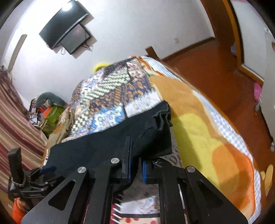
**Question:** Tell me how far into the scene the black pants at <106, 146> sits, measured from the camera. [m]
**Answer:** 0.21

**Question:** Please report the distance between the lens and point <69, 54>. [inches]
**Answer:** 46

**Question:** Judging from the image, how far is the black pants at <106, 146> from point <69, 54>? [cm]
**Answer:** 163

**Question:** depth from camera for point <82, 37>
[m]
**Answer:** 1.01

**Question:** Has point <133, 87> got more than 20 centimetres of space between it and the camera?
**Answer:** Yes.

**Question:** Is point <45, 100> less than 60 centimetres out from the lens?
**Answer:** No.

